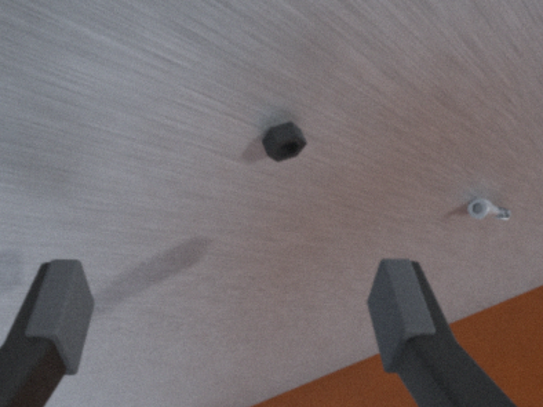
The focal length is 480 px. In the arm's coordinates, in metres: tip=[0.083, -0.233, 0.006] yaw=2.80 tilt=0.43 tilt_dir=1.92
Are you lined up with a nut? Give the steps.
Nut: pixel (281, 137)
Where the gripper would land: (202, 188)
Gap right in the image ≈ 0.021 m
Gap up in the image ≈ 0.022 m
Image right, in the arm's axes = (cos(yaw), sin(yaw)) = (cos(2.80), sin(2.80)) = (-0.942, 0.335)
Image up, in the arm's axes = (-sin(yaw), cos(yaw)) = (-0.335, -0.942)
Move = gap right × image right + gap up × image up = 0.021 × (-0.942, 0.335) + 0.022 × (-0.335, -0.942) = (-0.027, -0.014) m
Target = tip + move = (0.083, -0.233) + (-0.027, -0.014) = (0.056, -0.247) m
Distance to move = √((-0.027)² + (-0.014)²) = 0.030 m
Lined up (within 0.02 m)? 0.030 ≥ 0.02, so no
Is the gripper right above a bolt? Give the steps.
Bolt: pixel (487, 210)
Where the gripper would land: (202, 188)
Gap right in the image ≈ 0.126 m
Gap up in the image ≈ -0.067 m
Image right, in the arm's axes = (cos(yaw), sin(yaw)) = (cos(2.80), sin(2.80)) = (-0.942, 0.335)
Image up, in the arm's axes = (-sin(yaw), cos(yaw)) = (-0.335, -0.942)
Move = gap right × image right + gap up × image up = 0.126 × (-0.942, 0.335) + (-0.067) × (-0.335, -0.942) = (-0.096, 0.105) m
Target = tip + move = (0.083, -0.233) + (-0.096, 0.105) = (-0.013, -0.128) m
Distance to move = √((-0.096)² + 0.105²) = 0.142 m
Lined up (within 0.02 m)? 0.142 ≥ 0.02, so no
